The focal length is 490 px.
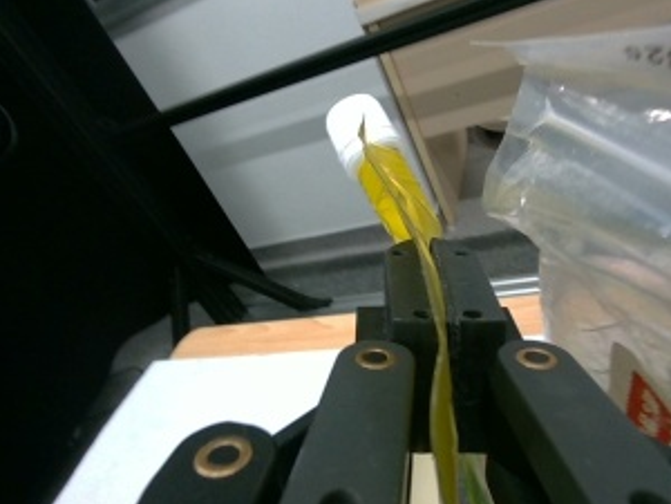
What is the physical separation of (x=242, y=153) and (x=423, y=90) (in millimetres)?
599

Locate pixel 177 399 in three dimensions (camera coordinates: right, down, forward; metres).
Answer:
(-0.154, 0.146, 0.496)

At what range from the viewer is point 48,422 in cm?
132.3

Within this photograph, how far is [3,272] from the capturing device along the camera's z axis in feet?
4.038

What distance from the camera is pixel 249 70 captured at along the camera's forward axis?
137.2 cm

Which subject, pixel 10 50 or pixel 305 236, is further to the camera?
pixel 305 236

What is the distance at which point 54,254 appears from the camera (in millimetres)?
1325

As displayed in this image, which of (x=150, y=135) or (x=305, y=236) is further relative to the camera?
(x=305, y=236)

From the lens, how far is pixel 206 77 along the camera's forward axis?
1.420m

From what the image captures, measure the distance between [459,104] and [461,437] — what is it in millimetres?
1326

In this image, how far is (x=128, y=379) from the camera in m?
1.567

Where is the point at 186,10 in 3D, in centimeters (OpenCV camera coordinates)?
(-38.7, -63.5, 130.8)

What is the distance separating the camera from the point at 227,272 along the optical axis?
1.499 meters

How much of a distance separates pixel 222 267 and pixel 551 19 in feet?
3.633

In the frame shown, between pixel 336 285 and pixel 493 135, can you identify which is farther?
pixel 493 135

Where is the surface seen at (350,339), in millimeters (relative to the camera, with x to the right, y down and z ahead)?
(15, 83, 463)

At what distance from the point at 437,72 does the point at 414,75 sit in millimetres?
60

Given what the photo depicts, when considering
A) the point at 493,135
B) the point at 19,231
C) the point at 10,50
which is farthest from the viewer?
the point at 493,135

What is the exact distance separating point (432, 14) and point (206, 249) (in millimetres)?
946

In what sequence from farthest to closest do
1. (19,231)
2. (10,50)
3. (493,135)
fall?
(493,135) > (19,231) > (10,50)

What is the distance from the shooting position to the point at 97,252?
1411mm

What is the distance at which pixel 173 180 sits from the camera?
1364mm

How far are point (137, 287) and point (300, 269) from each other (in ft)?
1.766
